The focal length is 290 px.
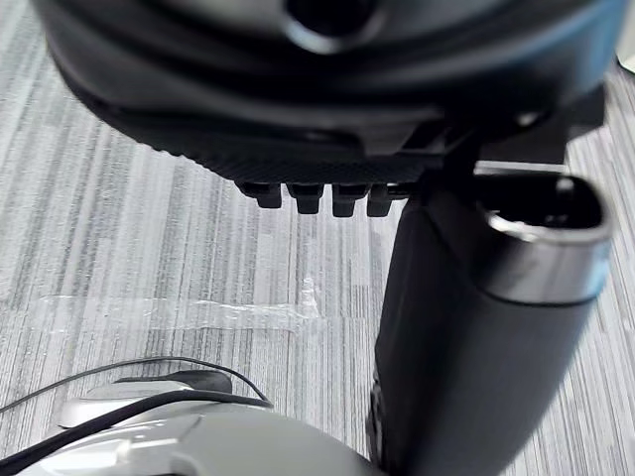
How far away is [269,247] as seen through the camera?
67.0 cm

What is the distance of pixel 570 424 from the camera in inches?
31.98

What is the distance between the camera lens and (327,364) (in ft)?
2.11

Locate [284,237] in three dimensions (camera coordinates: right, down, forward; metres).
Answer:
(-0.108, -0.037, 0.689)

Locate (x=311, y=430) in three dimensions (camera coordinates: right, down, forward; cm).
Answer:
(-0.7, 6.8, 11.3)

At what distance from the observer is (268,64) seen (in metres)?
0.04

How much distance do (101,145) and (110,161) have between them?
0.132 feet

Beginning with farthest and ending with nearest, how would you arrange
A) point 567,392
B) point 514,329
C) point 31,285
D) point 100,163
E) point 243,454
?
point 567,392, point 100,163, point 31,285, point 243,454, point 514,329

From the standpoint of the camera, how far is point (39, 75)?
60.4cm

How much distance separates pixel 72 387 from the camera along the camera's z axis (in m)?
0.50

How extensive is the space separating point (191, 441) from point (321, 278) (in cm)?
58.3

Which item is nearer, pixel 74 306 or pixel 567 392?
pixel 74 306

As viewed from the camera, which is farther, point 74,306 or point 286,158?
point 74,306

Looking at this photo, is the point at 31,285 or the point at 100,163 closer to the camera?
the point at 31,285

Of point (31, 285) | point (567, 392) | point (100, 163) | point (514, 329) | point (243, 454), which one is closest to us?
point (514, 329)

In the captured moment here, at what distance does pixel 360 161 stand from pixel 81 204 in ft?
2.36

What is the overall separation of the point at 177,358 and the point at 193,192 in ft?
1.13

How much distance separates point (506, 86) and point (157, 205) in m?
0.70

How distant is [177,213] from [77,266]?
19.6 cm

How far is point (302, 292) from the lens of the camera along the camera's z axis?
26.27 inches

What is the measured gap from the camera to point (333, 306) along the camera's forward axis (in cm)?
68.3

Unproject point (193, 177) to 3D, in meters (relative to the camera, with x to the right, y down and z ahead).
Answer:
(-0.303, -0.170, 0.656)

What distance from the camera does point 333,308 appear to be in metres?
0.68
